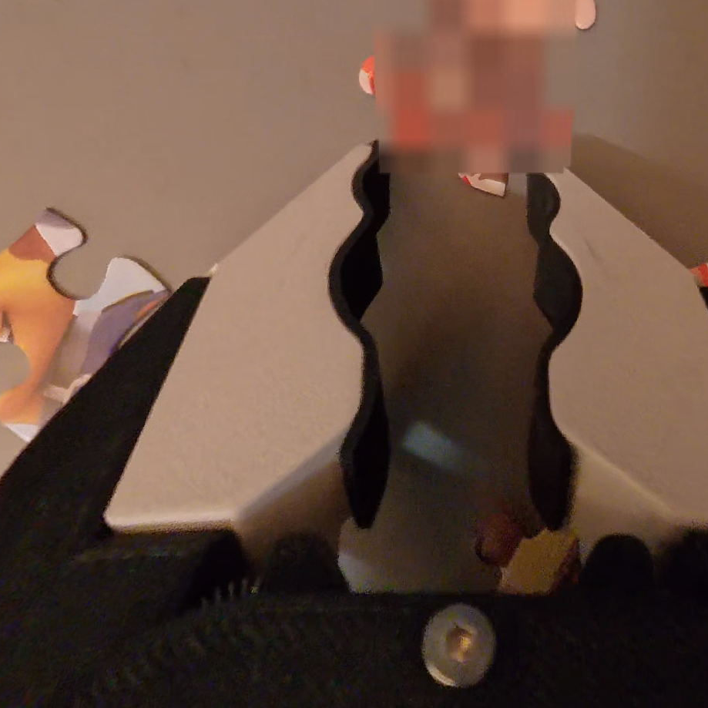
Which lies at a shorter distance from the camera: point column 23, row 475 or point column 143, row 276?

point column 23, row 475

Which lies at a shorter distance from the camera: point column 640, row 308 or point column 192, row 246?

point column 640, row 308

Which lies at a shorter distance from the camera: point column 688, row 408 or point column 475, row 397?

point column 688, row 408

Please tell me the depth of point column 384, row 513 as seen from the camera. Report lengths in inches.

5.8

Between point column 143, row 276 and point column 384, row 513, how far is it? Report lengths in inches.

2.9

